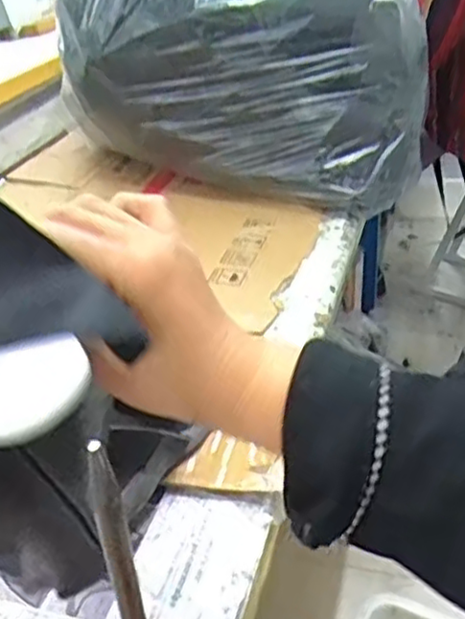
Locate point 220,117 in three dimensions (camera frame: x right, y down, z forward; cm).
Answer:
(-1.5, -25.3, 89.6)

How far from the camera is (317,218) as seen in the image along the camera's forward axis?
2.956ft

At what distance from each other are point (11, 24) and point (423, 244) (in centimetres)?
150.3

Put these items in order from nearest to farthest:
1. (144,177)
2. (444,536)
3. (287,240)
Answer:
(444,536) → (287,240) → (144,177)

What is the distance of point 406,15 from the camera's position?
2.911ft

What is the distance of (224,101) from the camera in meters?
0.879

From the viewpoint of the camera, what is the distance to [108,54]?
88.1 centimetres

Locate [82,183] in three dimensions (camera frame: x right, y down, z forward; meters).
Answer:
(-0.224, -0.189, 1.033)

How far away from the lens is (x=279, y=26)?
842 millimetres

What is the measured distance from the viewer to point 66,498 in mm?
351

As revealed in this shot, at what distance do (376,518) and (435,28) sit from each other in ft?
3.611

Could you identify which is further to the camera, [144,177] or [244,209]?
[144,177]

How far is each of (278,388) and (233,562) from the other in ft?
0.640

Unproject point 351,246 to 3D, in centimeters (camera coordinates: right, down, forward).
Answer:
(15.1, -8.0, 86.3)

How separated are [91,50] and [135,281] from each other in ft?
2.248

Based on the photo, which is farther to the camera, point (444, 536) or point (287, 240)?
point (287, 240)

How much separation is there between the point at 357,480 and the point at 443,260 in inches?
80.11

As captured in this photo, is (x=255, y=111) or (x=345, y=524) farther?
(x=255, y=111)

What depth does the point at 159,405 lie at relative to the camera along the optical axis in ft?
1.065

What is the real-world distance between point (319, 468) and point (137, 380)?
9.2cm

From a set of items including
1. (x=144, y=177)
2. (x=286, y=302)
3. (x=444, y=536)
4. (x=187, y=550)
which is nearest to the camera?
(x=444, y=536)

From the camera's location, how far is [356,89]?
85.2cm

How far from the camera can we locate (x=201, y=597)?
0.445 meters
